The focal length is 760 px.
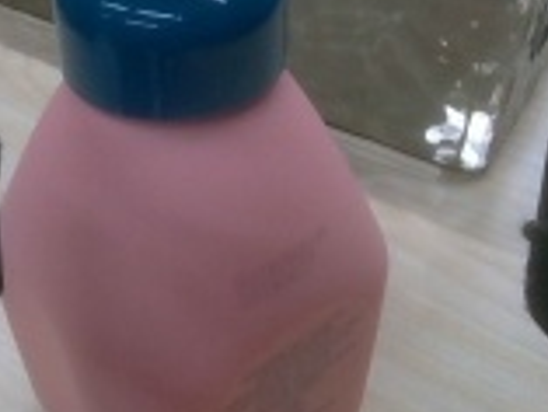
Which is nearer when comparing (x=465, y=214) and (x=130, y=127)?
(x=130, y=127)

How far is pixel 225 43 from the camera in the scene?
109mm

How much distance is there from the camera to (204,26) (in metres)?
0.107

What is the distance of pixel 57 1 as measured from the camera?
0.113m

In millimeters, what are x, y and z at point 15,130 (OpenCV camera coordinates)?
(-101, -29, 285)

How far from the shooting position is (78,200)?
0.125m

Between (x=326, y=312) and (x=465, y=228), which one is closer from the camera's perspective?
(x=326, y=312)

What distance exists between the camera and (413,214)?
263mm

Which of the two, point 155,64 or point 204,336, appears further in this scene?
point 204,336

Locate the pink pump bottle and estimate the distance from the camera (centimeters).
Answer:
[197,284], 12.4 centimeters

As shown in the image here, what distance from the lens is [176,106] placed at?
0.113 m

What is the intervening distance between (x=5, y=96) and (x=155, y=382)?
208 millimetres

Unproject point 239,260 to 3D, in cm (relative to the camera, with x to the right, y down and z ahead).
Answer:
(-0.6, 0.9, 12.6)

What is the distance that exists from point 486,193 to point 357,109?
0.053 metres

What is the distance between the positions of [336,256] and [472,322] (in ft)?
0.347

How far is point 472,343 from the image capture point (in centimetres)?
22.7

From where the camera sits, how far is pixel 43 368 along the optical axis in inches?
6.49

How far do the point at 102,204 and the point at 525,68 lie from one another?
18.4 cm
